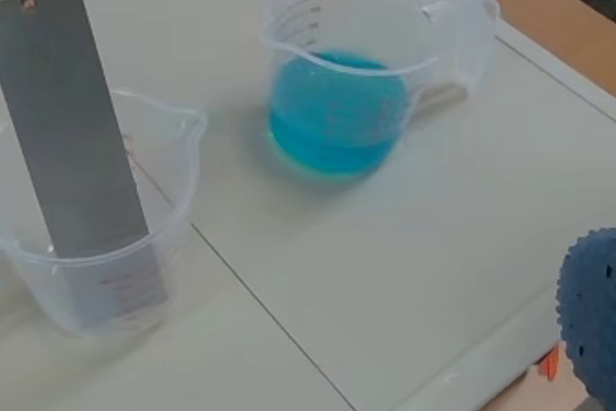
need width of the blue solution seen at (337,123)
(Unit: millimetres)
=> Approx. 73 millimetres
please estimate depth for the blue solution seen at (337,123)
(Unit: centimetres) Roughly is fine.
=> Approx. 37 centimetres
